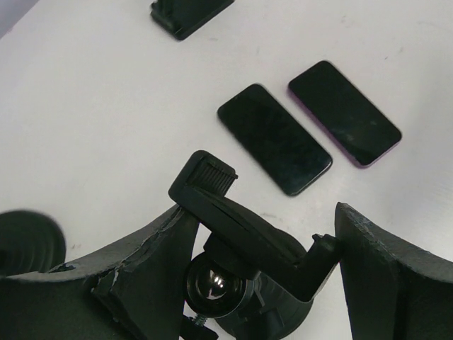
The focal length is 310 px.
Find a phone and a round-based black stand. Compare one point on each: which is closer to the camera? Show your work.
Phone: at (294, 159), depth ≈ 36.1 cm
Round-based black stand: at (15, 244), depth ≈ 32.4 cm
Comparison: 32.4 < 36.1
Answer: round-based black stand
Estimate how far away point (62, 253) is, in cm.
33.2
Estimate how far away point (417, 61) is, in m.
0.41
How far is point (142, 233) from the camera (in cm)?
10.2
